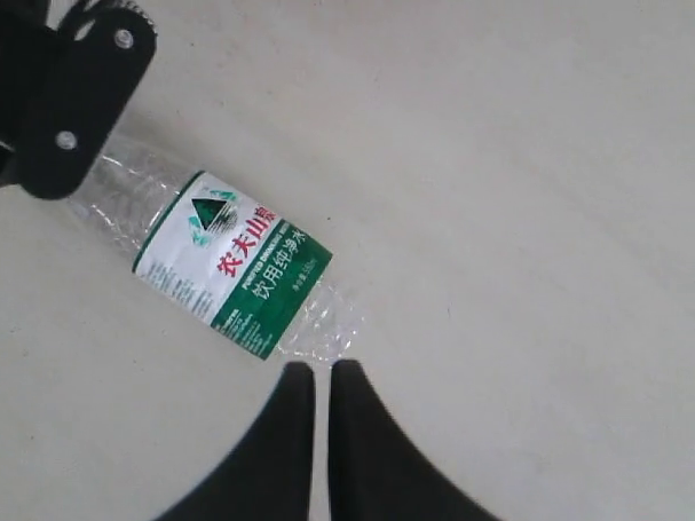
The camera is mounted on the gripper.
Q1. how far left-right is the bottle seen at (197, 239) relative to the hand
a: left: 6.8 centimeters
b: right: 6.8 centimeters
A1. a

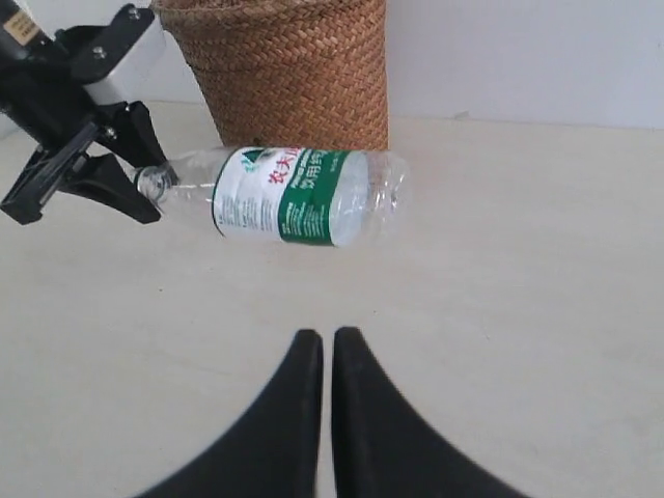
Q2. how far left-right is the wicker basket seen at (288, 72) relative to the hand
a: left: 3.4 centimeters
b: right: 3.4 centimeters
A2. a

